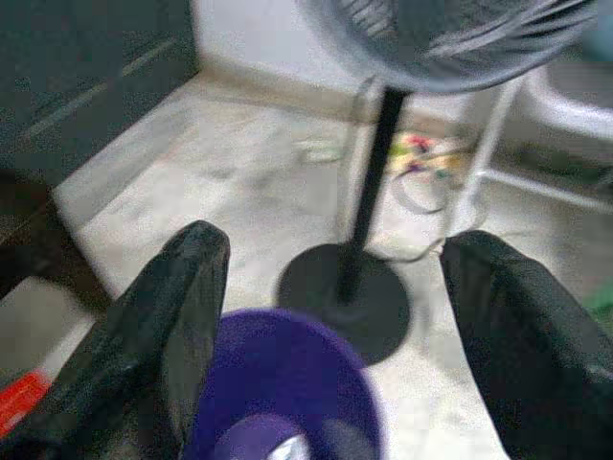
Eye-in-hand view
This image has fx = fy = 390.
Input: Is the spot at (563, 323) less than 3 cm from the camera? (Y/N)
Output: N
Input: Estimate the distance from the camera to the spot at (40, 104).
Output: 89.0 cm
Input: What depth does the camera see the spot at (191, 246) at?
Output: 8.1 cm
